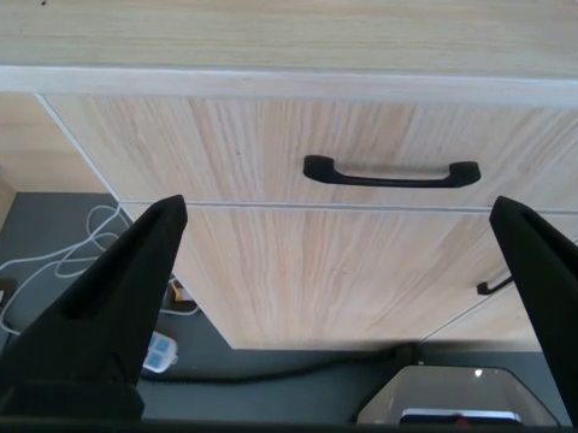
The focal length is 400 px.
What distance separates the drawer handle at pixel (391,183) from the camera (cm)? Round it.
28 cm.
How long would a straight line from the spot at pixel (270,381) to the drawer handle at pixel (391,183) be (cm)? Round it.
83 cm.
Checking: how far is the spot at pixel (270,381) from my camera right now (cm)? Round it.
98 cm.
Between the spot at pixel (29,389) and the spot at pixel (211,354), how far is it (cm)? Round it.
100 cm.
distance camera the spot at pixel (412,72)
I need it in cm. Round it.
22 cm.
